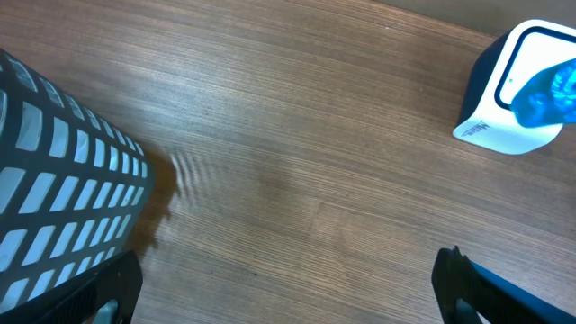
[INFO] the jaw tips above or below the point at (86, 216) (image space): Below.
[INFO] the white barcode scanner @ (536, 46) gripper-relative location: Right 25.4 cm / up 4.9 cm / forward 24.7 cm.
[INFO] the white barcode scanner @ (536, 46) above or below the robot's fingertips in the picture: Above.
